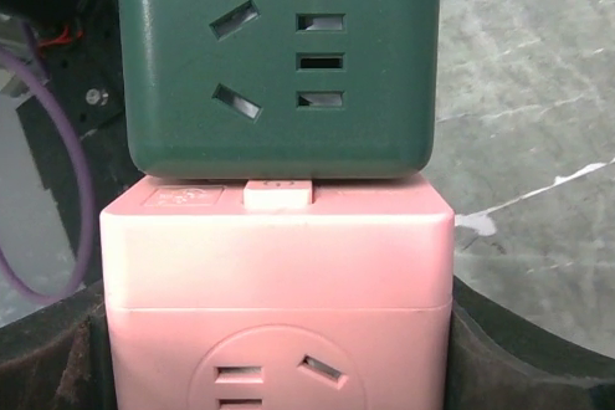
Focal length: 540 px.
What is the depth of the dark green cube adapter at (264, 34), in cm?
9.2
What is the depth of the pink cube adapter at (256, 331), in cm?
9.1
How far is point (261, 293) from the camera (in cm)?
8.7
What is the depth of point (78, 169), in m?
0.354
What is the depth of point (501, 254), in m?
0.265
